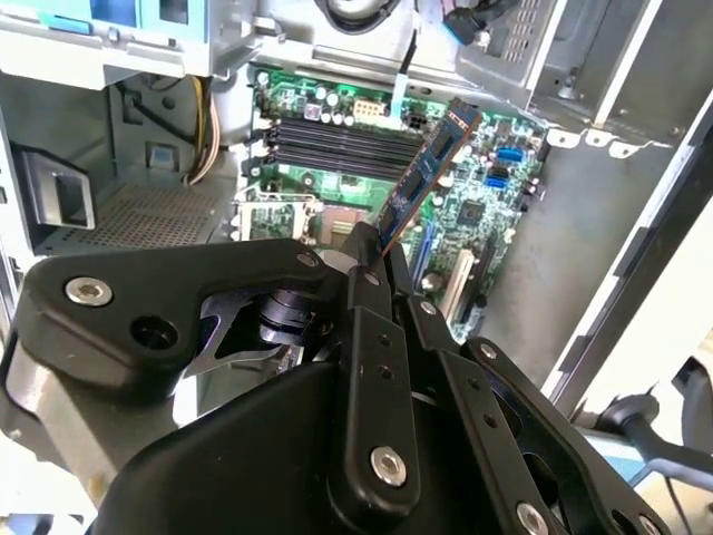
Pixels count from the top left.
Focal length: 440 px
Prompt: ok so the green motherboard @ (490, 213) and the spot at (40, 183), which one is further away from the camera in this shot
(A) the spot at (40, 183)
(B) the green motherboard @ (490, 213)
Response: B

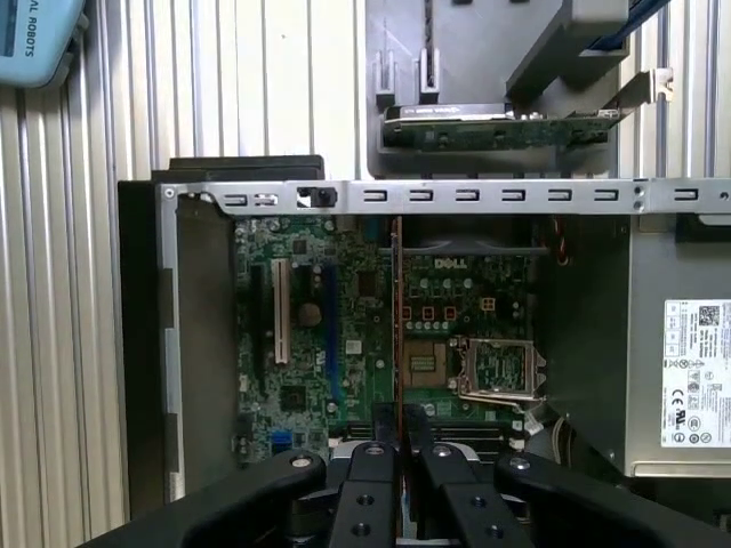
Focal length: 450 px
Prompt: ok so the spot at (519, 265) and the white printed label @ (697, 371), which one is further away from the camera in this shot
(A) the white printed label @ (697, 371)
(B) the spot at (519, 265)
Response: B

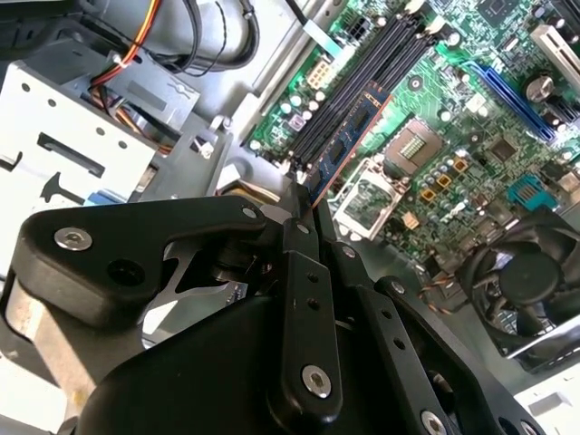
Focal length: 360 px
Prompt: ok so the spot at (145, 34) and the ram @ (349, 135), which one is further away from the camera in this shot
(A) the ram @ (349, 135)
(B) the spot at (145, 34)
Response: B

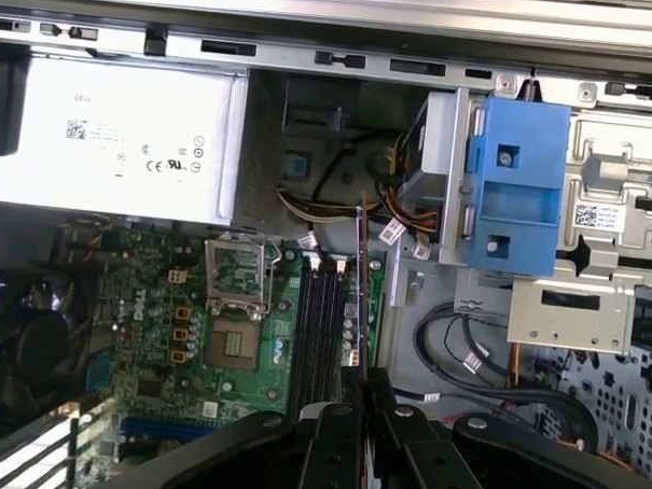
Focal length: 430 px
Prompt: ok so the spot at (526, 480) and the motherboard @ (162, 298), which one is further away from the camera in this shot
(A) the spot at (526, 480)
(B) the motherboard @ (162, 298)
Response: B

